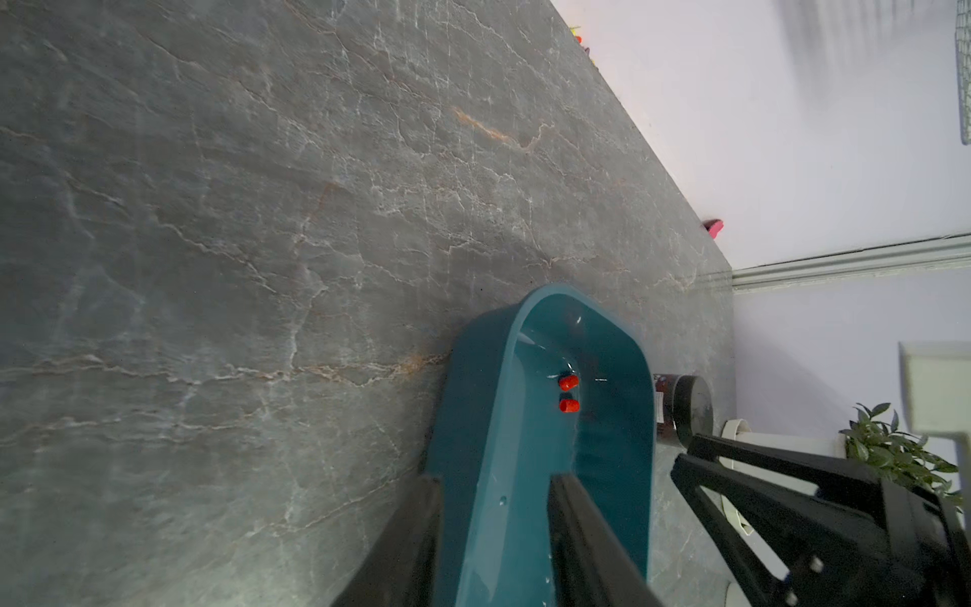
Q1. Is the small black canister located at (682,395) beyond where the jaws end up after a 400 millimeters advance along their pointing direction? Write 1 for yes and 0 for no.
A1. 0

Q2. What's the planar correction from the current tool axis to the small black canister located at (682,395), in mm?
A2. right by 189 millimeters / down by 141 millimeters

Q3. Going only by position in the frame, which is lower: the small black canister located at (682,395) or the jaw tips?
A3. the jaw tips

